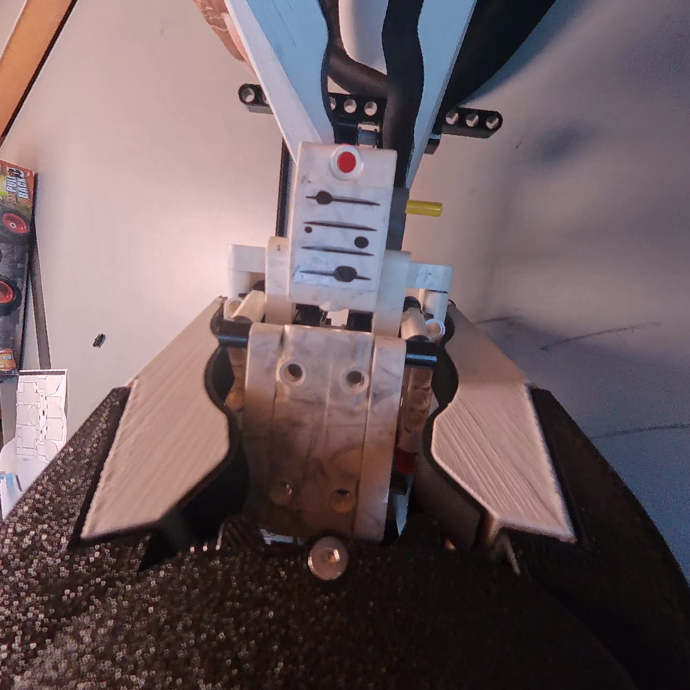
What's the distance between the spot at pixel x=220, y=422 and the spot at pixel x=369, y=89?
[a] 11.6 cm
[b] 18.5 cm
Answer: [b] 18.5 cm
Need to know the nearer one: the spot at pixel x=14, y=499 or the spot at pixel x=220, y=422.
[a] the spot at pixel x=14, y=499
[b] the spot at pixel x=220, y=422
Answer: [b] the spot at pixel x=220, y=422
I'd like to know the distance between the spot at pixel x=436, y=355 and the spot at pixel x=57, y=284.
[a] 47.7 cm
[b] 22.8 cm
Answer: [a] 47.7 cm
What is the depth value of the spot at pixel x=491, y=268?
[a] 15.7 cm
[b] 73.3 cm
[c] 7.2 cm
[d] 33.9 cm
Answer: [a] 15.7 cm
